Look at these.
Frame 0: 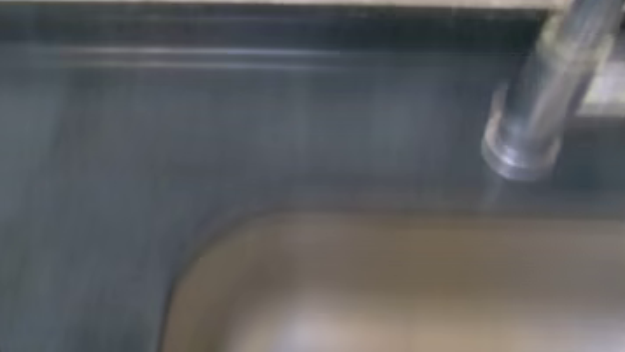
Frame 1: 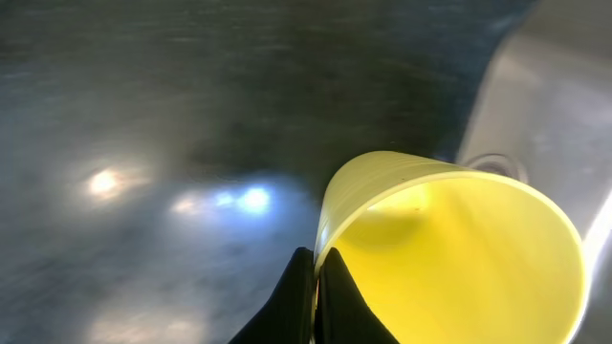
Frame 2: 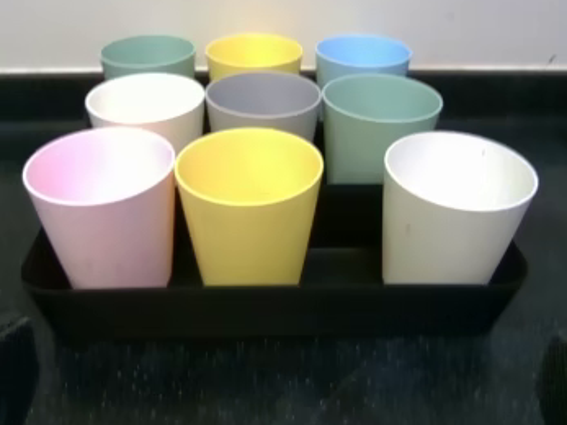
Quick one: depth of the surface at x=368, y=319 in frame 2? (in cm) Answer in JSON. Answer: {"estimate_cm": 28.2}
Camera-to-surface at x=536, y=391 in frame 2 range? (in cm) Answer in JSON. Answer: {"estimate_cm": 26.8}
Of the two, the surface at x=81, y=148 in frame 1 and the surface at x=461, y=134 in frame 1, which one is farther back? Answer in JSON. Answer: {"estimate": "surface at x=461, y=134 in frame 1"}
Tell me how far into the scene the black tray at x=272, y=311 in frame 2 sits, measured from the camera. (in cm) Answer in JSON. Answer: {"estimate_cm": 27.3}
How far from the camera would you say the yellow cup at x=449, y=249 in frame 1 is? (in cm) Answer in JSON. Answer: {"estimate_cm": 14.3}
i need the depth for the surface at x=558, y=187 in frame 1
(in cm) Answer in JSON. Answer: {"estimate_cm": 19.6}
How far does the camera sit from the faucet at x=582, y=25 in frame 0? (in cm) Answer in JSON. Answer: {"estimate_cm": 30.2}
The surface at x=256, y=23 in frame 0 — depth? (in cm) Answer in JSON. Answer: {"estimate_cm": 40.7}
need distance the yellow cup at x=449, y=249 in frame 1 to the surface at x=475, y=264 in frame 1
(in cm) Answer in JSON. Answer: {"estimate_cm": 1.6}
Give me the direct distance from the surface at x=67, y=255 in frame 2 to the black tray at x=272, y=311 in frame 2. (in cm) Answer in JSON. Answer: {"estimate_cm": 10.5}
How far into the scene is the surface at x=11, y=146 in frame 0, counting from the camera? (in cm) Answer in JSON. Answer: {"estimate_cm": 38.2}
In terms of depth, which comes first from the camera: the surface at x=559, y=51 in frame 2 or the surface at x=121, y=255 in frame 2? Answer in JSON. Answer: {"estimate": "surface at x=121, y=255 in frame 2"}
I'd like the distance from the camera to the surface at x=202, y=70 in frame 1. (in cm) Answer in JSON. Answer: {"estimate_cm": 13.8}
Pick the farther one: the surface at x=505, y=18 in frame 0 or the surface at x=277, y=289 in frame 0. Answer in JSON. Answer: {"estimate": "surface at x=505, y=18 in frame 0"}
